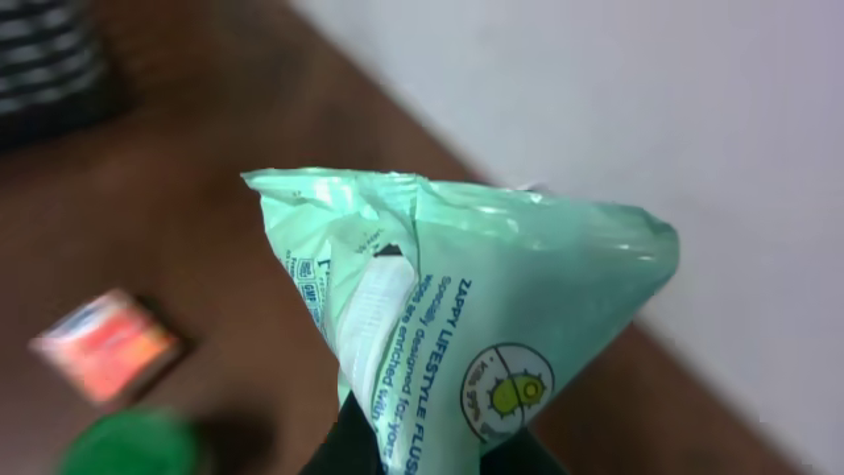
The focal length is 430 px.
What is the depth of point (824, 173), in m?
0.302
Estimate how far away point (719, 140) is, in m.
0.340
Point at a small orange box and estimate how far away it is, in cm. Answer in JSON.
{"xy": [107, 345], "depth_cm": 30.7}
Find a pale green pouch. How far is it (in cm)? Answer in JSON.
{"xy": [472, 284], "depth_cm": 6.4}
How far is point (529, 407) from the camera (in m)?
0.062
